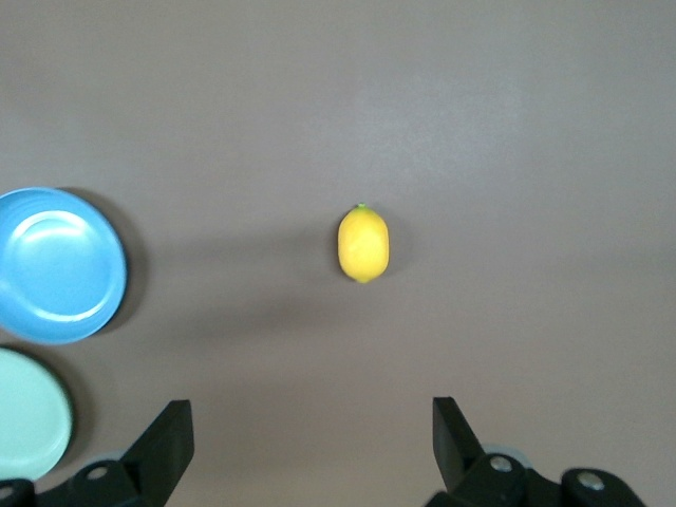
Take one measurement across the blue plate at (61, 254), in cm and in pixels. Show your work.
Actual size: about 19.2 cm
Edges: (63, 191), (63, 342)
Apparent size = 342 - 191 = 151 px
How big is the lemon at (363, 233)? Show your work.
Actual size: about 9.0 cm
Edges: (363, 204), (363, 282)
Apparent size = 282 - 204 = 78 px
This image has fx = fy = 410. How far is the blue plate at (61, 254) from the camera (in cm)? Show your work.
Depth = focal length * actual size / apparent size = 410 * 19.2 / 151 = 52.1 cm
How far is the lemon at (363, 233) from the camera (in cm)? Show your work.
Depth = focal length * actual size / apparent size = 410 * 9.0 / 78 = 47.3 cm
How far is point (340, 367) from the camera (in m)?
0.54
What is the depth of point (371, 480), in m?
0.57
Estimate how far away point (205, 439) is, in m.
0.56
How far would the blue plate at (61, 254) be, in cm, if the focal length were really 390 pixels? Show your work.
Depth = focal length * actual size / apparent size = 390 * 19.2 / 151 = 49.6 cm
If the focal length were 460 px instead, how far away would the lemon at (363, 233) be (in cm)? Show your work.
Depth = focal length * actual size / apparent size = 460 * 9.0 / 78 = 53.1 cm
